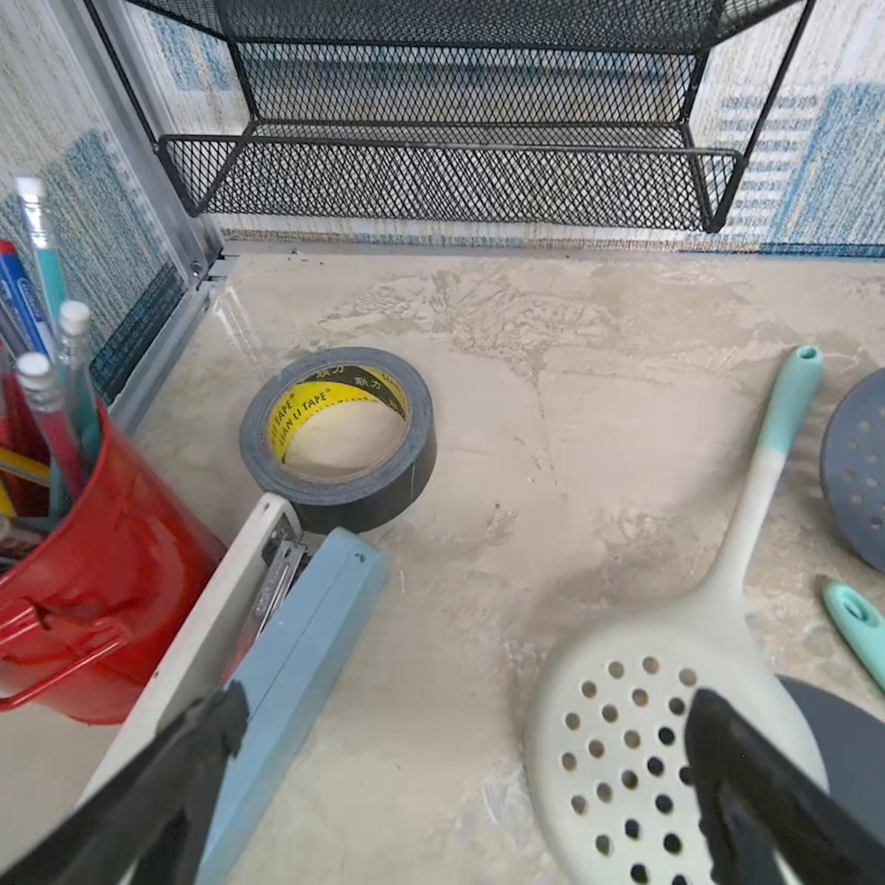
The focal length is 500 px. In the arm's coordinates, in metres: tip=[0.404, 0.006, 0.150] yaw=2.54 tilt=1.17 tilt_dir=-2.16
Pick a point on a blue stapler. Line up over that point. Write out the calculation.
Blue stapler: at (274, 613)
Going straight down, the gripper lands at: (471, 795)
Offset right in the picture ≈ -0.081 m
Offset up in the picture ≈ 0.057 m
Picture right, in the arm's axes = (cos(yaw), sin(yaw)) = (cos(2.54), sin(2.54)) = (-0.824, 0.566)
Picture up, in the arm's axes = (-sin(yaw), cos(yaw)) = (-0.566, -0.824)
Move = offset right · picture right + offset up · picture up = -0.081 · (-0.824, 0.566) + 0.057 · (-0.566, -0.824) = (0.034, -0.093) m
Goal = tip + move = (0.404, 0.006) + (0.034, -0.093) = (0.438, -0.087) m
Length of the move = √(0.034² + (-0.093)²) = 0.099 m
Lined up before moving (within 0.02 m)? 0.099 ≥ 0.02, so no
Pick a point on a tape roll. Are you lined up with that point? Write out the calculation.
Tape roll: at (340, 445)
Going straight down, the gripper lands at: (471, 795)
Offset right in the picture ≈ -0.075 m
Offset up in the picture ≈ 0.160 m
Picture right, in the arm's axes = (cos(yaw), sin(yaw)) = (cos(2.54), sin(2.54)) = (-0.824, 0.566)
Picture up, in the arm's axes = (-sin(yaw), cos(yaw)) = (-0.566, -0.824)
Move = offset right · picture right + offset up · picture up = -0.075 · (-0.824, 0.566) + 0.160 · (-0.566, -0.824) = (-0.029, -0.174) m
Goal = tip + move = (0.404, 0.006) + (-0.029, -0.174) = (0.375, -0.168) m
Length of the move = √((-0.029)² + (-0.174)²) = 0.176 m
Lined up (within 0.02 m)? 0.176 ≥ 0.02, so no
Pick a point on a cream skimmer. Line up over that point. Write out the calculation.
Cream skimmer: at (626, 736)
Going straight down, the gripper lands at: (471, 795)
Offset right in the picture ≈ 0.056 m
Offset up in the picture ≈ 0.013 m
Picture right, in the arm's axes = (cos(yaw), sin(yaw)) = (cos(2.54), sin(2.54)) = (-0.824, 0.566)
Picture up, in the arm's axes = (-sin(yaw), cos(yaw)) = (-0.566, -0.824)
Move = offset right · picture right + offset up · picture up = 0.056 · (-0.824, 0.566) + 0.013 · (-0.566, -0.824) = (-0.054, 0.021) m
Goal = tip + move = (0.404, 0.006) + (-0.054, 0.021) = (0.350, 0.027) m
Length of the move = √((-0.054)² + 0.021²) = 0.058 m
Lined up before moving (within 0.02 m)? 0.058 ≥ 0.02, so no
